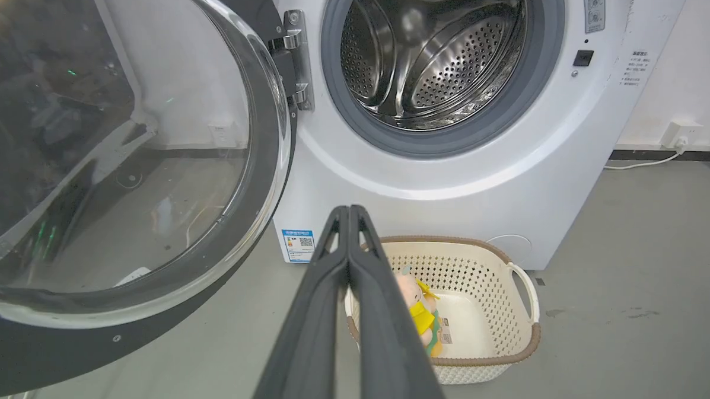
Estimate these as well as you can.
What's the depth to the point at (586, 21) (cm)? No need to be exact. 37 cm.
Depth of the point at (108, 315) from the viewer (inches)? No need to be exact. 8 in.
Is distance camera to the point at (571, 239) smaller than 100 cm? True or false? True.
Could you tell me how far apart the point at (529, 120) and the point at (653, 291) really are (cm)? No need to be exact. 56 cm.
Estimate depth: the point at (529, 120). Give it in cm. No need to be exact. 46 cm.
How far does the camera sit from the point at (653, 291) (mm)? 627 mm.
